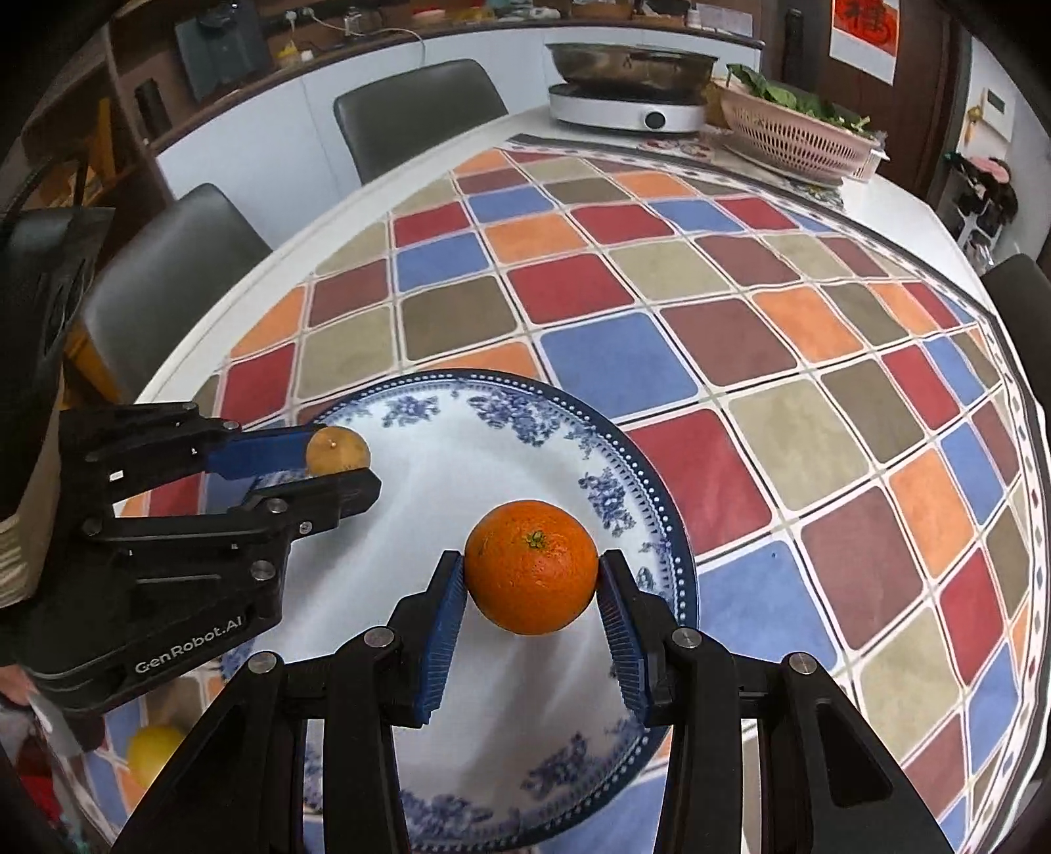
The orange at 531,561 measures 4 centimetres across.
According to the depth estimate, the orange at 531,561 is 10 centimetres from the camera.
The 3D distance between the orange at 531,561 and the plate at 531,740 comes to 8 centimetres.
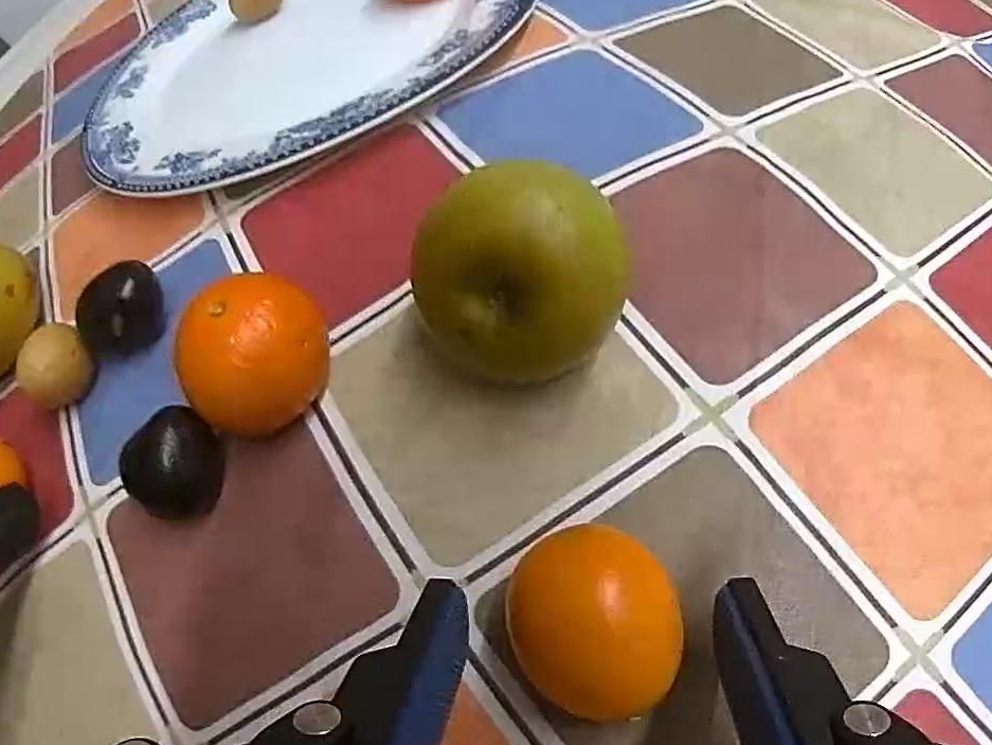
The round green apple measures 5 centimetres across.
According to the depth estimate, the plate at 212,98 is 22 centimetres from the camera.
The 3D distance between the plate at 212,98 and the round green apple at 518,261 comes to 21 centimetres.
